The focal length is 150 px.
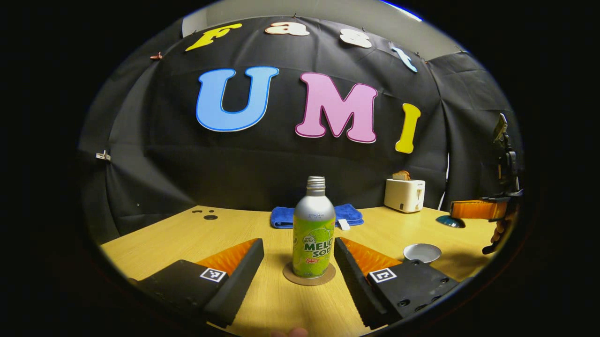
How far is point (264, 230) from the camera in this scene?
399 mm

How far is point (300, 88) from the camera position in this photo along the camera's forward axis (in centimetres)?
48.4

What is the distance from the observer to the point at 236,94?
0.461m

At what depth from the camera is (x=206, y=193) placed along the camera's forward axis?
0.518m

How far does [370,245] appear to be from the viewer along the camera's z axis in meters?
0.296

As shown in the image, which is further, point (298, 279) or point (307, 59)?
point (307, 59)

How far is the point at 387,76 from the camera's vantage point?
1.712 ft

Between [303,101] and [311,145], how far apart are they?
0.627 feet

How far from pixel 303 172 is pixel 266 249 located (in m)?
0.331

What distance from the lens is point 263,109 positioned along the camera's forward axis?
478 mm

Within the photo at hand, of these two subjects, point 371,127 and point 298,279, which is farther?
point 371,127

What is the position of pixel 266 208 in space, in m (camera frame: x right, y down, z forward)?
(-0.133, 0.163, 0.553)

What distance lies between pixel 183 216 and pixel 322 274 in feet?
1.614

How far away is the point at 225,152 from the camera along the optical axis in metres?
0.499

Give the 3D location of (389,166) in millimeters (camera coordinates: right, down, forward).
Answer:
(409, -27, 604)

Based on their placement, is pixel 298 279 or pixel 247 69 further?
pixel 247 69

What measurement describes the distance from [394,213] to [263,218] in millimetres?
529

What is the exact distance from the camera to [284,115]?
497mm

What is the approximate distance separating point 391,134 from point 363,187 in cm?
31.5

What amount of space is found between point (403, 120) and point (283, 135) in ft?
1.956

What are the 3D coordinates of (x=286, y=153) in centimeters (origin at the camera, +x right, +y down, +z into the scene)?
(-4.9, -7.3, 52.3)
